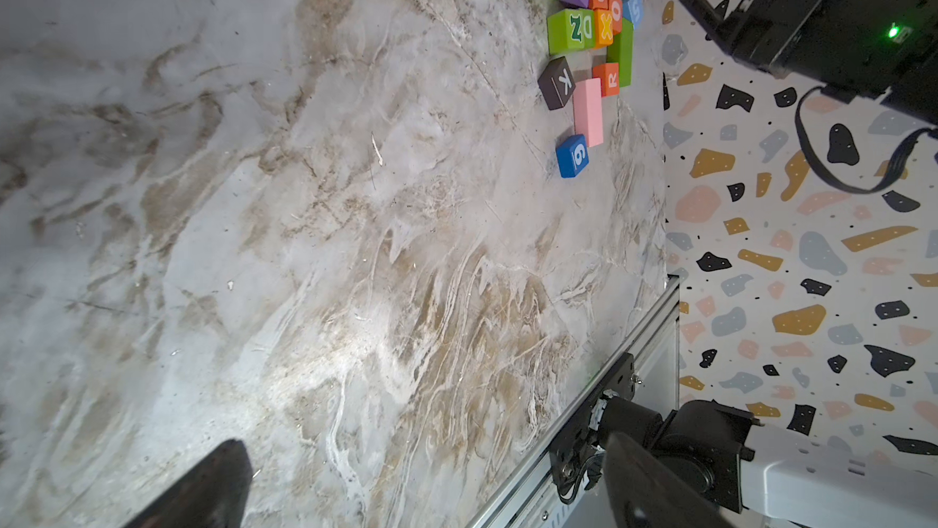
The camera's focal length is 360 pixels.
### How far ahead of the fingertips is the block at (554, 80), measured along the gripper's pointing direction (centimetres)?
about 27.3cm

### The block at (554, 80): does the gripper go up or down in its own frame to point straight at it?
up

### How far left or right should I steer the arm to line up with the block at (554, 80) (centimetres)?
right: 10.9cm

